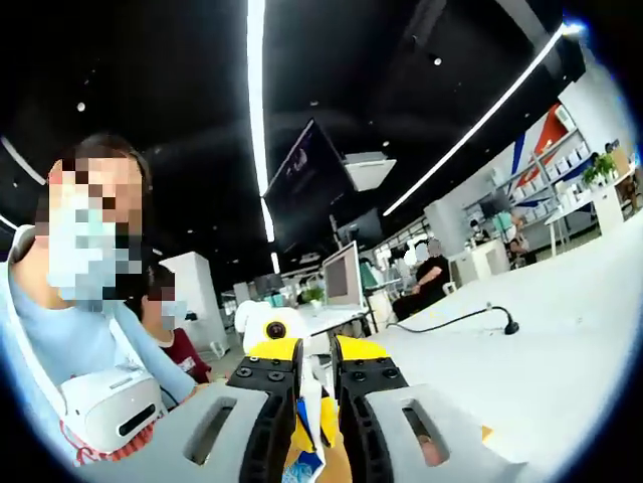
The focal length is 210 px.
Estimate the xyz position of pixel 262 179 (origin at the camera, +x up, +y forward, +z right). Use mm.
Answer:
(829, 2657, -735)

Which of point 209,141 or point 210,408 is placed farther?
point 209,141

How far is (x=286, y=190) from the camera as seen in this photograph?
96.6 centimetres

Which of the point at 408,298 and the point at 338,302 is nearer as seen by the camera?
the point at 338,302

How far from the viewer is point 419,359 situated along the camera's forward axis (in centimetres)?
38.5

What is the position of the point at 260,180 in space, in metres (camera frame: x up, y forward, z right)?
(0.819, 2.666, -0.765)

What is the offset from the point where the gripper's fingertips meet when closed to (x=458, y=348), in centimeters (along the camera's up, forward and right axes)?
(-17.2, 21.5, 28.9)

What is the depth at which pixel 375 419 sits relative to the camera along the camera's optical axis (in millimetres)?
44

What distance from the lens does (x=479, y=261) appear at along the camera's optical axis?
8.395ft

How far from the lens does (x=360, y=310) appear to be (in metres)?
0.683

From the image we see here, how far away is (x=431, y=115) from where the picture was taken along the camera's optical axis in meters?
2.558

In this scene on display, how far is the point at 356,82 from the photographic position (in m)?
1.950

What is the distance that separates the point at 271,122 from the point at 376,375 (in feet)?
9.138

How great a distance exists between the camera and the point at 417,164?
3.844 meters

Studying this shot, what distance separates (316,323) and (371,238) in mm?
1470

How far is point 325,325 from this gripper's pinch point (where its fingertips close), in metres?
0.564

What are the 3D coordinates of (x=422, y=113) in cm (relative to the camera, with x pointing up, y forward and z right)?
(195.9, 251.1, 157.5)

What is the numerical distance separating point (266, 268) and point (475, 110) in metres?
6.294

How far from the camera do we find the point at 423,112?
2494 mm

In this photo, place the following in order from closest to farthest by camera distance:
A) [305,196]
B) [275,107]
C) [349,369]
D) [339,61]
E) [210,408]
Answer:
[210,408] → [349,369] → [305,196] → [339,61] → [275,107]

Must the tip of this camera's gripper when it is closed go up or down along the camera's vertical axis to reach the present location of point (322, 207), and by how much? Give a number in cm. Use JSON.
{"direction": "up", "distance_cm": 18.7}

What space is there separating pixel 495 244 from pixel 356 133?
3000 millimetres

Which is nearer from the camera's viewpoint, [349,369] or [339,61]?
[349,369]

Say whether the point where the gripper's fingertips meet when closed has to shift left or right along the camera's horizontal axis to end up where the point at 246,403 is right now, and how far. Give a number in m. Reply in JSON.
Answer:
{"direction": "left", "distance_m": 0.031}

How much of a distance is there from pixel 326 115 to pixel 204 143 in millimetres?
1588

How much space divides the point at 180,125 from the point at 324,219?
2286 mm

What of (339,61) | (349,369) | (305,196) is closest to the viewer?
(349,369)
